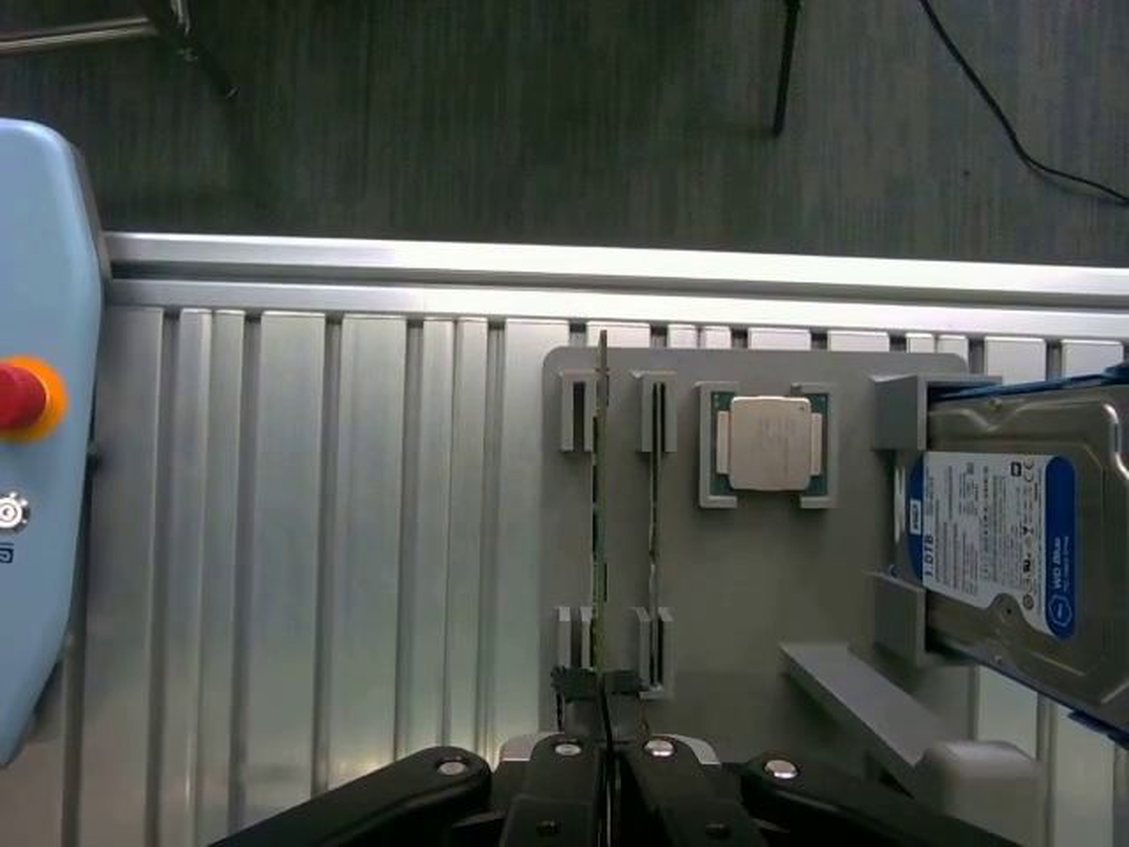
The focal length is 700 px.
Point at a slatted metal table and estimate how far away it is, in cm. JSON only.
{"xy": [320, 532], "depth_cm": 33.6}
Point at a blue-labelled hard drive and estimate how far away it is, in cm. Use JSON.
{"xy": [1006, 549], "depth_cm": 24.8}
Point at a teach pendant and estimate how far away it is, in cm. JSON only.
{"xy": [36, 443], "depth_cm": 30.2}
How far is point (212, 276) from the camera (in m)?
0.34
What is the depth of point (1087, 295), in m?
0.35
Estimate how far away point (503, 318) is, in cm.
34.0
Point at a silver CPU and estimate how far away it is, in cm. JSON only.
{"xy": [771, 443], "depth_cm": 32.0}
